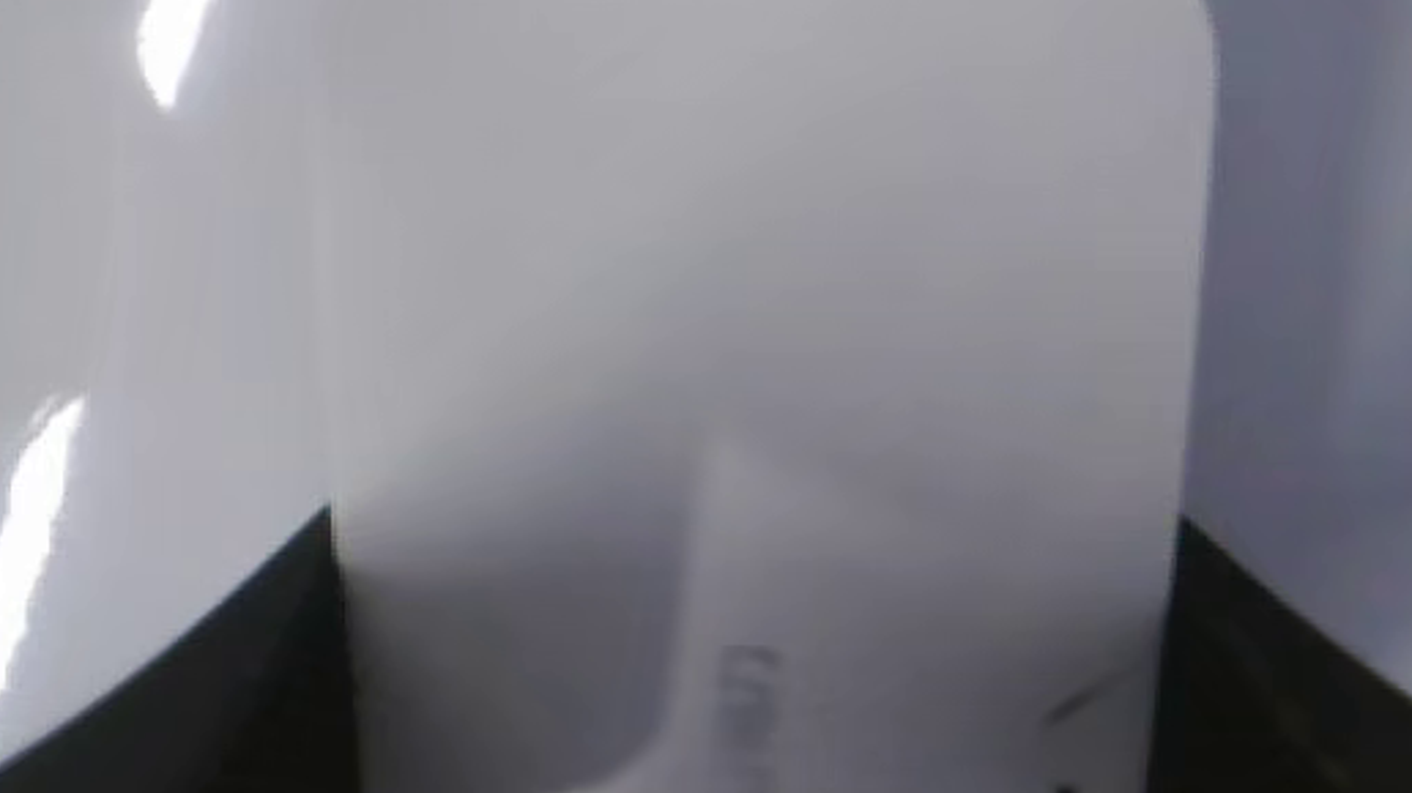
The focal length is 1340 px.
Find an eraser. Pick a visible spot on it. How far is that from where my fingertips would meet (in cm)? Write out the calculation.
Where the fingertips would meet: pixel (740, 570), depth: about 12.1 cm
Eraser: pixel (775, 367), depth: about 9.6 cm
Forward = object depth - fingertip depth = 9.6 - 12.1 = -2.5 cm
Right of the fingertips: about 0.3 cm
Down from the fingertips: about -2.0 cm
Total distance = sqrt(forward^2 + right^2 + down^2) = sqrt((-2.5)^2 + 0.3^2 + (-2.0)^2) = 3.2 cm
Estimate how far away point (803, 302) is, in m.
0.094
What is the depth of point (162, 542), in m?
0.161
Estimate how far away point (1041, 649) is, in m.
0.100
